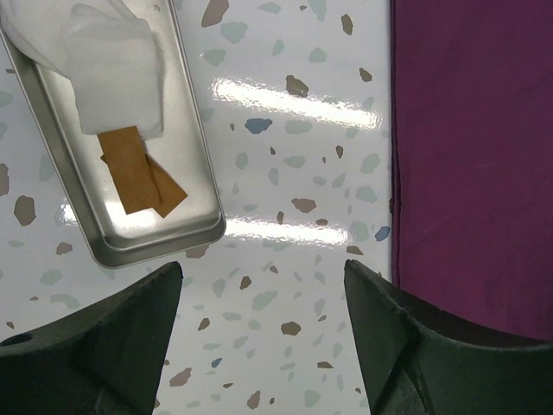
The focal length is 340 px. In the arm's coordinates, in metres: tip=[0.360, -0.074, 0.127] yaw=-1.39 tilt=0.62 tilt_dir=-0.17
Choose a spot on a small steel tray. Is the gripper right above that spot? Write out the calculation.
Small steel tray: at (122, 239)
Spot straight below the gripper: (233, 203)
Gap right in the image ≈ -0.080 m
Gap up in the image ≈ -0.023 m
Image right, in the arm's axes = (cos(yaw), sin(yaw)) = (cos(-1.39), sin(-1.39)) = (0.180, -0.984)
Image up, in the arm's axes = (-sin(yaw), cos(yaw)) = (0.984, 0.180)
Move = gap right × image right + gap up × image up = -0.080 × (0.180, -0.984) + (-0.023) × (0.984, 0.180) = (-0.037, 0.075) m
Target = tip + move = (0.360, -0.074) + (-0.037, 0.075) = (0.323, 0.001) m
Length of the move = √((-0.037)² + 0.075²) = 0.084 m
Lined up (within 0.02 m)? 0.084 ≥ 0.02, so no
